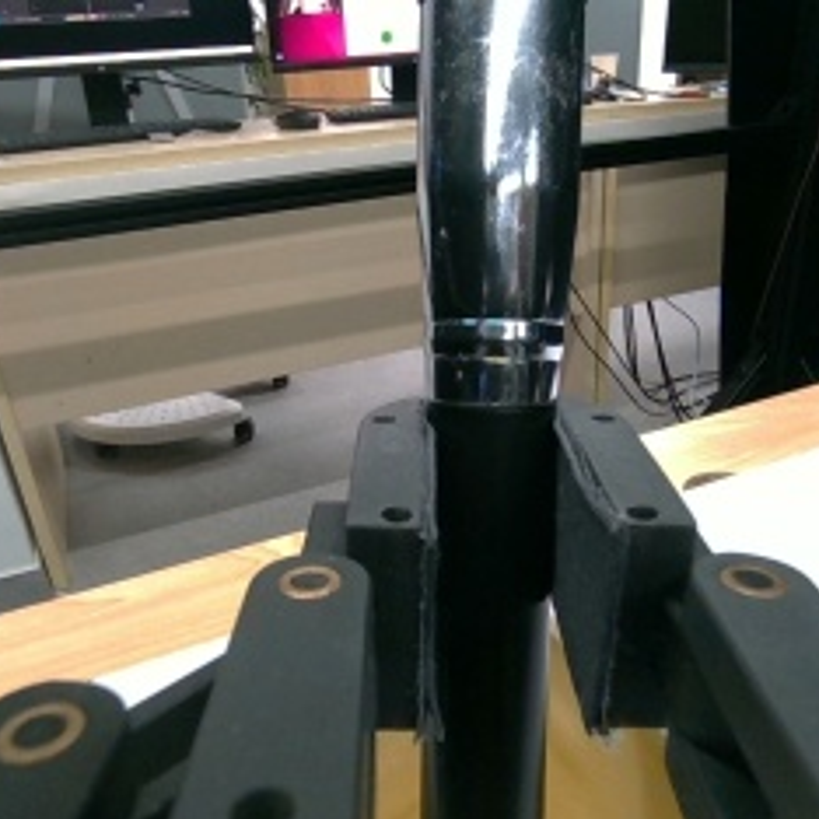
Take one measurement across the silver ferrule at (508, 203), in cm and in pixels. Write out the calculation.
Physical size ≈ 1.9 cm
Edge pixels: (421, 203), (575, 203)
Size in pixels = 575 − 421 = 154 px
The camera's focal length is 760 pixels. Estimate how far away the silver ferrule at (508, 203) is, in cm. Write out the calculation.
Distance from the camera = focal length × physical size ÷ size in pixels = 760 × 1.9 ÷ 154 = 9.4 cm
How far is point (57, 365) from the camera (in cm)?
125.9
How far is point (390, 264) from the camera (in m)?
1.423
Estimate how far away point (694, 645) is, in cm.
7.1
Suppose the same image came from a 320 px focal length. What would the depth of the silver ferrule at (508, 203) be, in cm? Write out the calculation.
Distance from the camera = focal length × physical size ÷ size in pixels = 320 × 1.9 ÷ 154 = 3.9 cm
